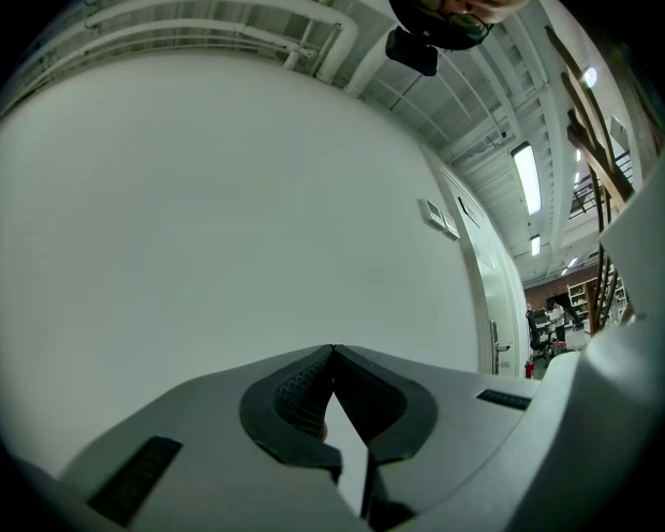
What's the distance from my viewpoint to pixel 296,225?
22.3 centimetres.
What's the distance from my viewpoint to pixel 370,170?
37.5 centimetres.
What's the distance from my viewpoint to pixel 433,192?
56.7 centimetres.
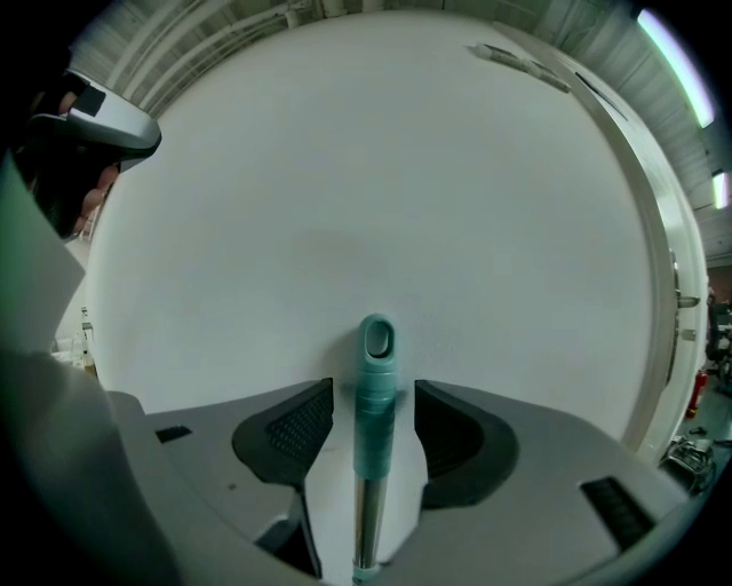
What's the distance from my viewpoint to pixel 384,197?
11.3 centimetres.
What's the distance from my viewpoint to pixel 349,363?
10.4 centimetres.
What's the distance from my viewpoint to pixel 340,354?
10.6 centimetres.
